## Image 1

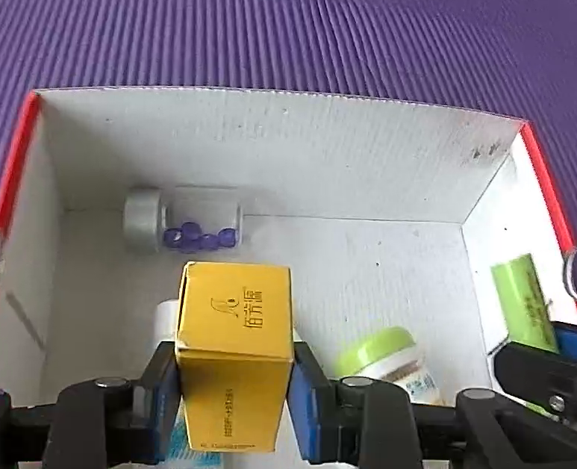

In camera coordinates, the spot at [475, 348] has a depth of 33.7 centimeters.
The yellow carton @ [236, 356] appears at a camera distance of 12.5 centimeters.
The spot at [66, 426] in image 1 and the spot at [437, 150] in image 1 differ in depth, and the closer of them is the spot at [66, 426] in image 1.
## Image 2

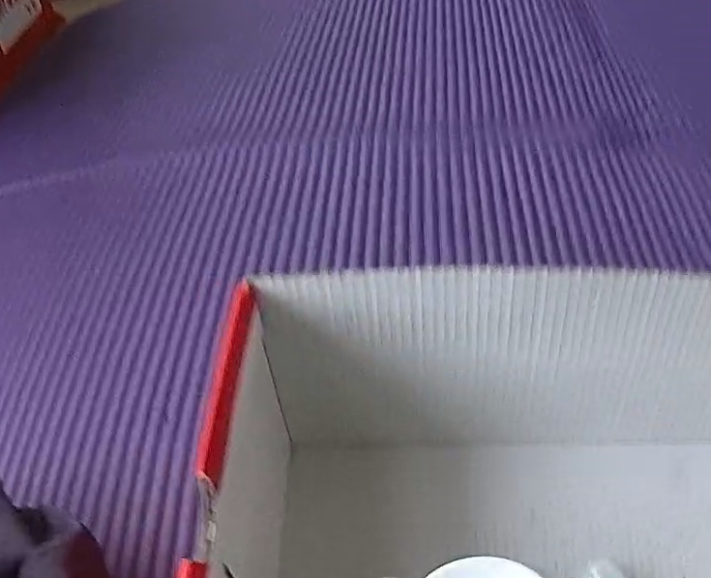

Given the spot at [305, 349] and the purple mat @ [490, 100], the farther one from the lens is the purple mat @ [490, 100].
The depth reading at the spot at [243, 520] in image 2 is 24.0 centimeters.
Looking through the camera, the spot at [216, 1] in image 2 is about 80.6 centimeters away.
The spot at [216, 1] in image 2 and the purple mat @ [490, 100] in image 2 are 41.1 centimeters apart.
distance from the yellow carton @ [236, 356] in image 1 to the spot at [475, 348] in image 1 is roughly 25.3 centimeters
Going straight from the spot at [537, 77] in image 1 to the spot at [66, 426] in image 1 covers 54.1 centimeters.
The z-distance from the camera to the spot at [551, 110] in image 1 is 47.8 centimeters.
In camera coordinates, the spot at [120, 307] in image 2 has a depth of 43.2 centimeters.
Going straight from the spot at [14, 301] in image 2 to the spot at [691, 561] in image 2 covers 43.1 centimeters.
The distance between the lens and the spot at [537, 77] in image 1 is 50.2 centimeters.
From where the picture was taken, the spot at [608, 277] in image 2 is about 25.7 centimeters away.
